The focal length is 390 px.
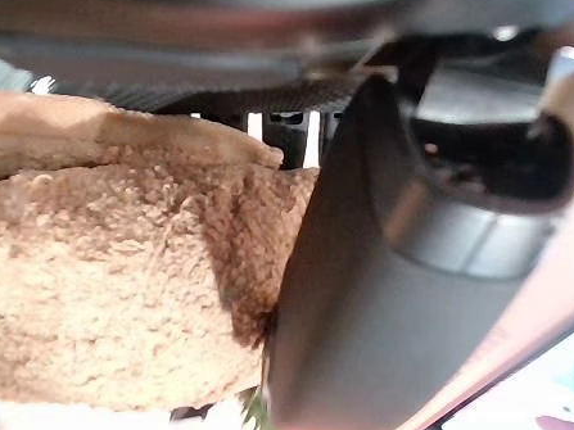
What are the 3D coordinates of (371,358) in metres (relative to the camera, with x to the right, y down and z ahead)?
(0.017, 0.028, 0.079)

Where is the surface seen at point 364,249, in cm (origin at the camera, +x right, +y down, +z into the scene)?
(1.3, 0.6, 6.5)

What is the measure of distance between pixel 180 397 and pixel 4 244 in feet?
0.176

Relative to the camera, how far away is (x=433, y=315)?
0.067 m

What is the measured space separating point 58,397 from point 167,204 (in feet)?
0.179

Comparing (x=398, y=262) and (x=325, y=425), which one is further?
(x=325, y=425)

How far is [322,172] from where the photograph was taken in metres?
0.074

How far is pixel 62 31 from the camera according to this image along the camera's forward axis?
0.052 m

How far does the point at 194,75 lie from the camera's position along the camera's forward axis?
0.189 ft

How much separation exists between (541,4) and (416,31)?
0.55 inches

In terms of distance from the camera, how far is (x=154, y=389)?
0.091 m

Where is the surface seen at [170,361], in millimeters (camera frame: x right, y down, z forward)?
(-28, 35, 91)

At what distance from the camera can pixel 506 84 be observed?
0.056 metres

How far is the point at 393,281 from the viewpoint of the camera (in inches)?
2.56

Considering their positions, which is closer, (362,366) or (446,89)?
(446,89)

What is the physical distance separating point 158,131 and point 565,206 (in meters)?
0.078

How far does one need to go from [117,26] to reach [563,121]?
0.068m

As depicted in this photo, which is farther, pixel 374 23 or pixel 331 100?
pixel 331 100

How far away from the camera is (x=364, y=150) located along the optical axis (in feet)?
0.208

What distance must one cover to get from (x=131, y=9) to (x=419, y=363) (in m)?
0.077

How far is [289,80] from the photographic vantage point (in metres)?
0.063
